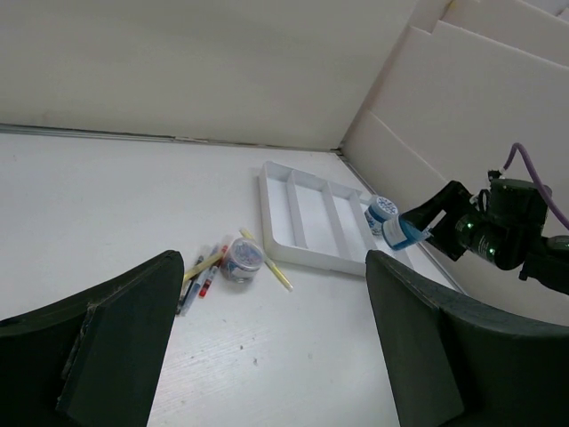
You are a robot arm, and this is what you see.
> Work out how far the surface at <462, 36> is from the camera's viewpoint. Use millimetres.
828 mm
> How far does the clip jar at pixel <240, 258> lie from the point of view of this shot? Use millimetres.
547 mm
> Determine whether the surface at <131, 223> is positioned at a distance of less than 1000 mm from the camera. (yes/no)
Yes
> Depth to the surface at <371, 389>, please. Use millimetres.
524 mm
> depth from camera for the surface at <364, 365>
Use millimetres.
551 mm
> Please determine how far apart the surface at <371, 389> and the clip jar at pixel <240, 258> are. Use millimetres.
281 mm
